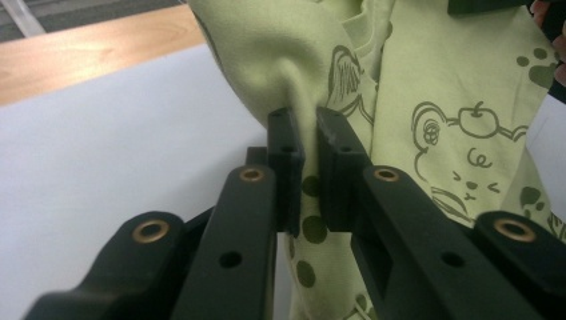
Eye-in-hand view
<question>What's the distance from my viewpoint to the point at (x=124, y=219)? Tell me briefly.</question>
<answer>In this image, the depth of the point at (x=124, y=219) is roughly 17.9 centimeters.</answer>
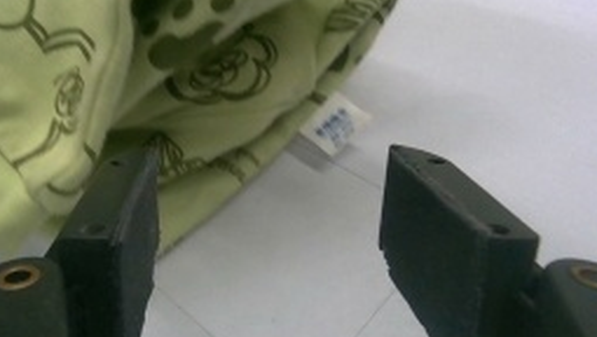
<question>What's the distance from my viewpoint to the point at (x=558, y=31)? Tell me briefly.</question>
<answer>In this image, the depth of the point at (x=558, y=31) is roughly 30.0 centimeters.</answer>
